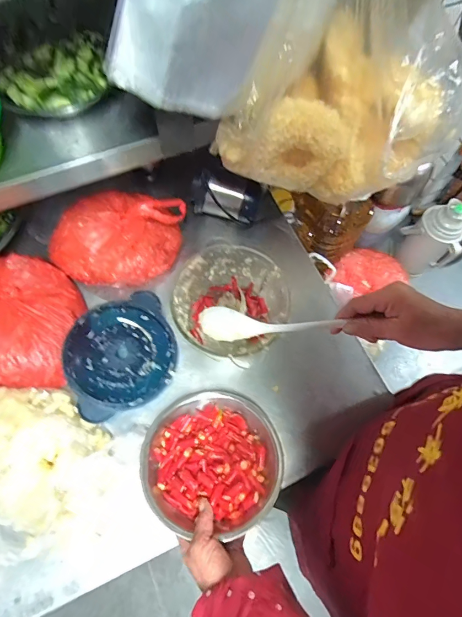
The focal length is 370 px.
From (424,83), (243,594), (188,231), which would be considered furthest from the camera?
(188,231)

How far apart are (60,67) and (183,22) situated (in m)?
0.230

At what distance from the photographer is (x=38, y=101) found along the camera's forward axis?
46.6 centimetres

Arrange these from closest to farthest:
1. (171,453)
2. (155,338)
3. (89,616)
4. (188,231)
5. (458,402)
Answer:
(458,402)
(171,453)
(155,338)
(188,231)
(89,616)

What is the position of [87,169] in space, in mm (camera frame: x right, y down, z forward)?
(-200, -195, 519)

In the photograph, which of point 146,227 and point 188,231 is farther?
point 188,231

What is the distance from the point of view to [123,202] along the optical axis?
0.651m

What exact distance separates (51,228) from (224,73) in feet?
1.510

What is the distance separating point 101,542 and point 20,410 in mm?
215

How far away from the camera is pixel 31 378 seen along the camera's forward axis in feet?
1.814

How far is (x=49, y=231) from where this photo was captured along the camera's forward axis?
69.0 cm

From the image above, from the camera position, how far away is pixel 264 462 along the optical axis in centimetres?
52.5

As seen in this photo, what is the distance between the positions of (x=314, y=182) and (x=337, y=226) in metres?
0.767

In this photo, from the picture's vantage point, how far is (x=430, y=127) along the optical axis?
0.461 meters

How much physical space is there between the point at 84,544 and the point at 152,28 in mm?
617

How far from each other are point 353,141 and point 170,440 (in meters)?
0.478

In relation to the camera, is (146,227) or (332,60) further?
(146,227)

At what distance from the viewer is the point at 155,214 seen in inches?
23.66

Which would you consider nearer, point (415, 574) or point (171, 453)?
point (415, 574)

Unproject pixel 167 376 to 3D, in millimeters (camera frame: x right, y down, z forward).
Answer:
(-100, 107, 590)

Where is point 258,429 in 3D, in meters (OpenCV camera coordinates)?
(0.041, 0.179, 0.553)

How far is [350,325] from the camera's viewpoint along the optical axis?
42.1 centimetres

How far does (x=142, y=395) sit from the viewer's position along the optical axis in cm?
57.3
